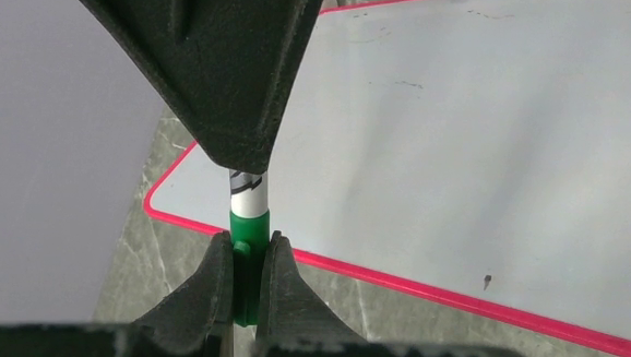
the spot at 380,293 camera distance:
0.434 m
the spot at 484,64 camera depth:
0.335 m
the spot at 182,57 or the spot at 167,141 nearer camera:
the spot at 182,57
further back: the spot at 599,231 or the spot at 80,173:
the spot at 80,173
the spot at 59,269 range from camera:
0.635 m
